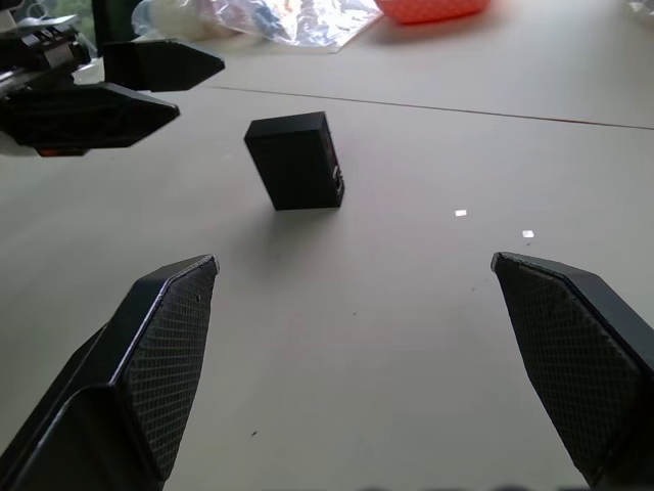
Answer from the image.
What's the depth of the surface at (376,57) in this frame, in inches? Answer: 16.2
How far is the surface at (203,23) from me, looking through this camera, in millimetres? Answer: 515
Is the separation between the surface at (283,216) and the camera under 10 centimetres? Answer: No.
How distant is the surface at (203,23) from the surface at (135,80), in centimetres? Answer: 32.3
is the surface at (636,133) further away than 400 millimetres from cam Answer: No.
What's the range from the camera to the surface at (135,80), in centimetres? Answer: 25.1
